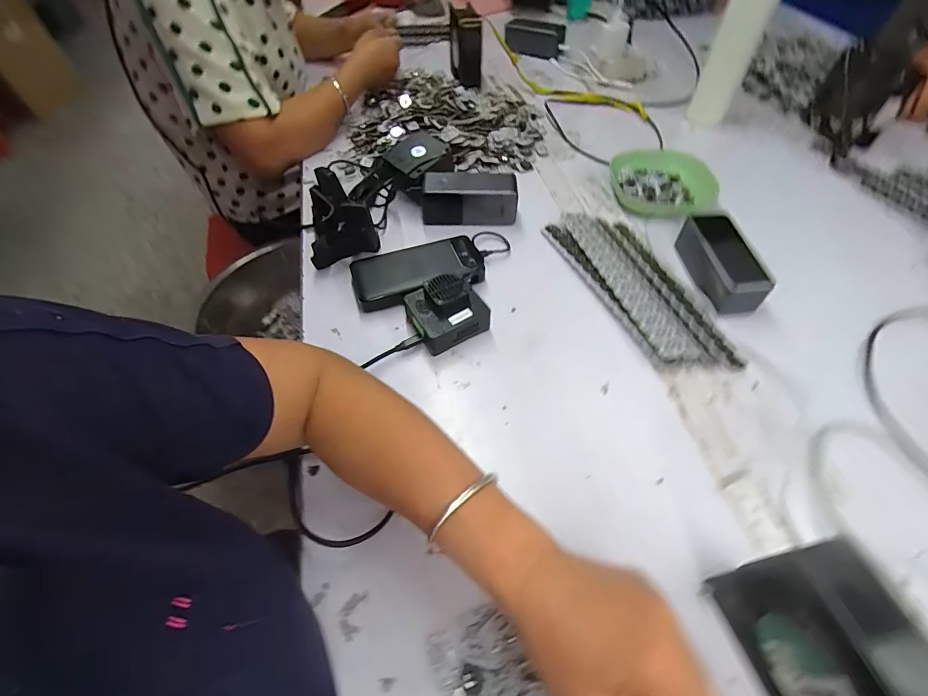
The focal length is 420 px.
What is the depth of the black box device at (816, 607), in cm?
25.5
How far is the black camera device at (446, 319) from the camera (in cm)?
47.0
